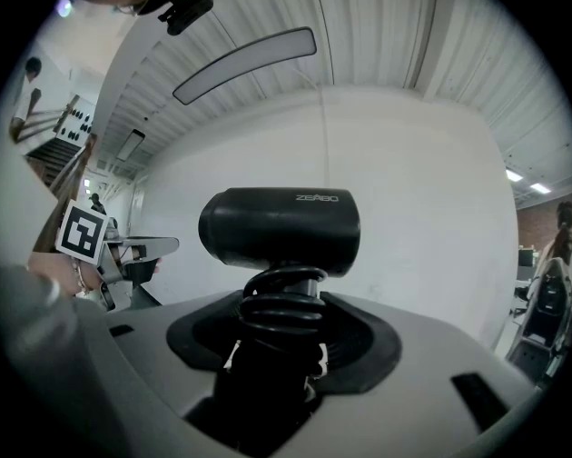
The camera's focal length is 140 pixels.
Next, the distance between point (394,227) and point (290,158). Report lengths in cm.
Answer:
About 86.6 cm, straight-line.
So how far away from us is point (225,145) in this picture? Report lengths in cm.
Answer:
Approximately 121.8 cm.
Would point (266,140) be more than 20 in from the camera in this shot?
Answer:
Yes.
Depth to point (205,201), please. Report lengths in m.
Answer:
Its depth is about 1.198 m.
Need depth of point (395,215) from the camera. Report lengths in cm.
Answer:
I'd say 71.7 cm.
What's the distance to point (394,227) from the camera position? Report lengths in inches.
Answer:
About 28.1 in from the camera.
